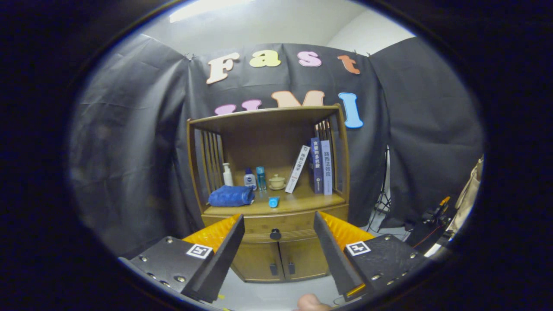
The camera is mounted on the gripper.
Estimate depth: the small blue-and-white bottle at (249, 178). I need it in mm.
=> I'd say 702 mm.
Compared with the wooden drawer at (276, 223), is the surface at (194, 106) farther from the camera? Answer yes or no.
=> yes
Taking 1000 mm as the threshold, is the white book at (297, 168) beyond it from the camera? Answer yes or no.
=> no
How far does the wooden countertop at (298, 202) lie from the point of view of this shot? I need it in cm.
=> Looks like 51.3 cm.
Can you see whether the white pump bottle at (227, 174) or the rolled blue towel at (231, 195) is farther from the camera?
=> The white pump bottle, by depth.
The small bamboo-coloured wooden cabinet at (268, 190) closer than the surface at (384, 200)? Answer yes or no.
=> yes
